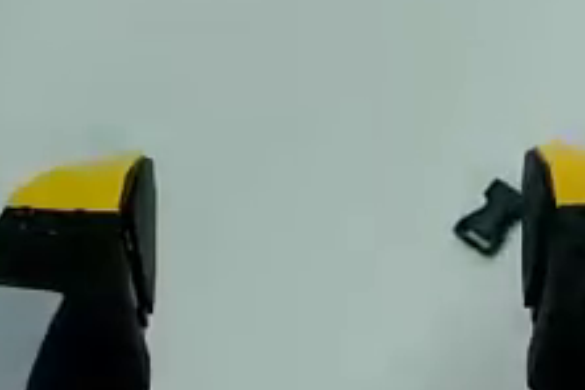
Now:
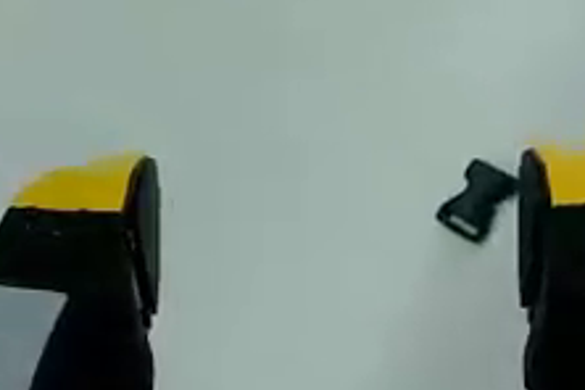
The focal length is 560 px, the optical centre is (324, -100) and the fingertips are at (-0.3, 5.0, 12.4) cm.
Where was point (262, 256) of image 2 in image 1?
[283, 259]
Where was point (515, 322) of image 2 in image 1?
[519, 328]
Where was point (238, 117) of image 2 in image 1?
[277, 131]
